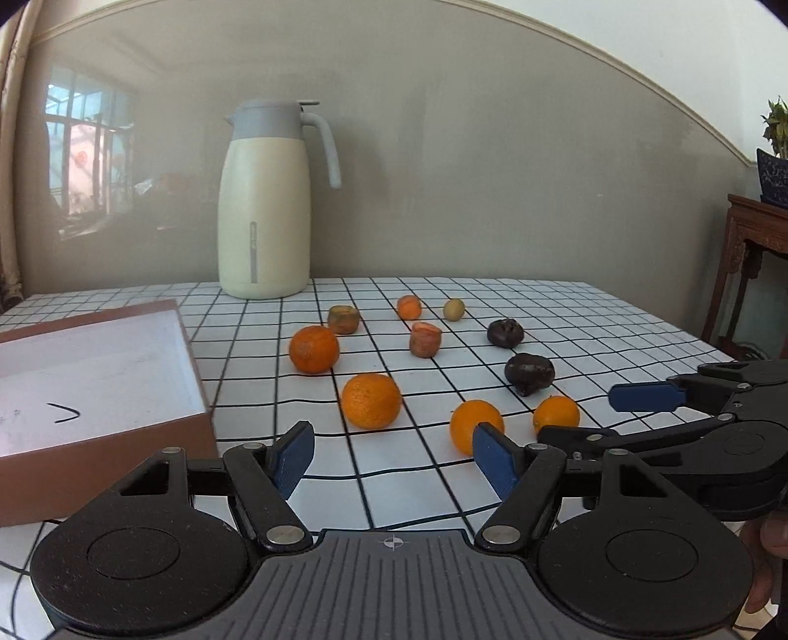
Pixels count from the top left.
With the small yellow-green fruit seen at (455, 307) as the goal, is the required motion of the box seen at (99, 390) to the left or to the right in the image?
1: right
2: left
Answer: 1: right
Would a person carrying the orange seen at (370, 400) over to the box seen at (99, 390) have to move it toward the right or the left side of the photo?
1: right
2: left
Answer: 2: left
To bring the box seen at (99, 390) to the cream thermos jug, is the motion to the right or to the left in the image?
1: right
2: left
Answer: 1: right
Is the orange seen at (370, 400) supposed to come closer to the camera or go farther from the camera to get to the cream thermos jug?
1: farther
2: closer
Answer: 1: farther
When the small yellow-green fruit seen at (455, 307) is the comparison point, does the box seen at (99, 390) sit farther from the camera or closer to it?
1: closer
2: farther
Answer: 1: closer
